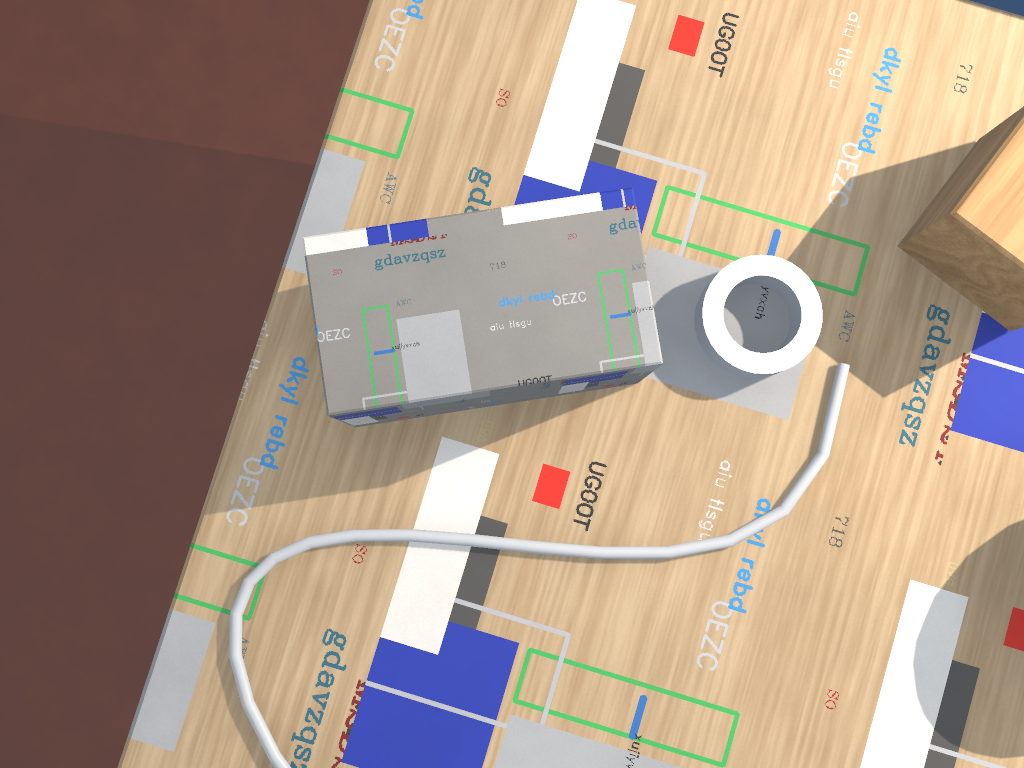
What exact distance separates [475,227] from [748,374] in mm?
137

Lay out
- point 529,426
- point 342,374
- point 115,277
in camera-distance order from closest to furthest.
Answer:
point 342,374 < point 529,426 < point 115,277

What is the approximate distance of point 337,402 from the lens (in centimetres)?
39.5

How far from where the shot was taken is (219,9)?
144.7cm

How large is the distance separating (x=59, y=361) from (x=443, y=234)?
3.738 ft

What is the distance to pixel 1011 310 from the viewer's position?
458 mm

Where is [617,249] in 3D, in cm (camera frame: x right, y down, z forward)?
(3.8, -4.8, 40.1)

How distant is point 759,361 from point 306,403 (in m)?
0.19

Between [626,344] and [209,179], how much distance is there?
113.9 cm

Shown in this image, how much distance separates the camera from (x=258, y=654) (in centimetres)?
46.3

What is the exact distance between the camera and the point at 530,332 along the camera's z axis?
0.40 meters

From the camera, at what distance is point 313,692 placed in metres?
0.46

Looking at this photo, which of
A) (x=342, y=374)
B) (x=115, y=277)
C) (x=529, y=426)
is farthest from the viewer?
(x=115, y=277)

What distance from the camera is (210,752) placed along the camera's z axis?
0.46m

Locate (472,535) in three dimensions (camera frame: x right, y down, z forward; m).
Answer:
(-0.016, 0.063, 0.464)

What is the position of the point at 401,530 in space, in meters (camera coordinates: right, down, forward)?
(-0.046, 0.061, 0.464)

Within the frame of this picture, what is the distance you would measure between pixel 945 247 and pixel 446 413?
213mm

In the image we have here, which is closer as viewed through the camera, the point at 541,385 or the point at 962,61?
the point at 541,385

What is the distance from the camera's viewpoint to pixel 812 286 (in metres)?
0.46

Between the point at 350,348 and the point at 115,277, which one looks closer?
the point at 350,348

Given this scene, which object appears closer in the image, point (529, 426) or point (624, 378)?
point (624, 378)

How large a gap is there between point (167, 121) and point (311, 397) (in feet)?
3.54

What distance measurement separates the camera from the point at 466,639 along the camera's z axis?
18.27 inches
